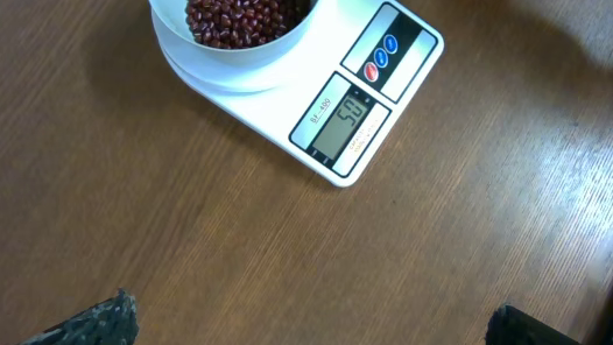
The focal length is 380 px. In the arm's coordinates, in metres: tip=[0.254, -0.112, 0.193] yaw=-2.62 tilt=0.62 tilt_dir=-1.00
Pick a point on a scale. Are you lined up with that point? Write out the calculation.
Scale: pixel (365, 107)
Going straight down, the gripper lands at: (324, 274)
Offset right in the picture ≈ 0.032 m
Offset up in the picture ≈ 0.130 m
Picture right, in the arm's axes = (cos(yaw), sin(yaw)) = (cos(-2.62), sin(-2.62)) = (-0.867, -0.498)
Picture up, in the arm's axes = (-sin(yaw), cos(yaw)) = (0.498, -0.867)
Move = offset right × picture right + offset up × picture up = 0.032 × (-0.867, -0.498) + 0.130 × (0.498, -0.867) = (0.037, -0.129) m
New position = tip + move = (0.254, -0.112) + (0.037, -0.129) = (0.291, -0.241) m
Length of the move = √(0.037² + (-0.129)²) = 0.134 m
Lined up (within 0.02 m)? 0.134 ≥ 0.02, so no
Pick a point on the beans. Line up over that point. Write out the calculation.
Beans: pixel (245, 6)
Going straight down, the gripper lands at: (324, 274)
Offset right in the picture ≈ -0.058 m
Offset up in the picture ≈ 0.195 m
Picture right, in the arm's axes = (cos(yaw), sin(yaw)) = (cos(-2.62), sin(-2.62)) = (-0.867, -0.498)
Picture up, in the arm's axes = (-sin(yaw), cos(yaw)) = (0.498, -0.867)
Move = offset right × picture right + offset up × picture up = -0.058 × (-0.867, -0.498) + 0.195 × (0.498, -0.867) = (0.147, -0.140) m
New position = tip + move = (0.254, -0.112) + (0.147, -0.140) = (0.401, -0.252) m
Length of the move = √(0.147² + (-0.140)²) = 0.203 m
Lined up already (within 0.02 m)? 0.203 ≥ 0.02, so no
